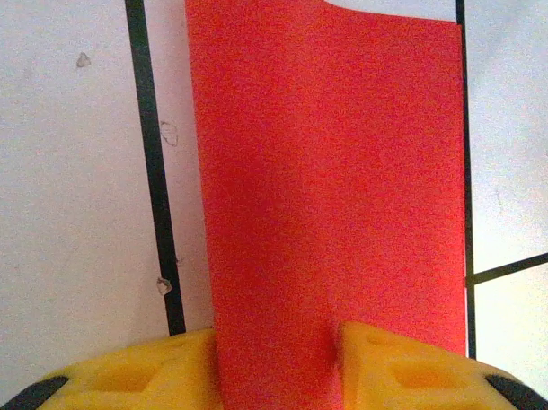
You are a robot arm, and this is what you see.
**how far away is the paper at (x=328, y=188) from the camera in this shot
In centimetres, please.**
Approximately 9.1 centimetres.

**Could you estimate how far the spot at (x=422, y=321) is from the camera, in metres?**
It's roughly 0.109 metres from the lens.

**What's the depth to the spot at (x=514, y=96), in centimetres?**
The spot at (x=514, y=96) sits about 12.2 centimetres away.

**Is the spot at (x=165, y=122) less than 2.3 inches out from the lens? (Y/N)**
N

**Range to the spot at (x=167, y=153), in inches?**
Its depth is about 3.1 inches.

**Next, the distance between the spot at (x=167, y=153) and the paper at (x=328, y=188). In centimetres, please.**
Straight line: 4.0 centimetres.

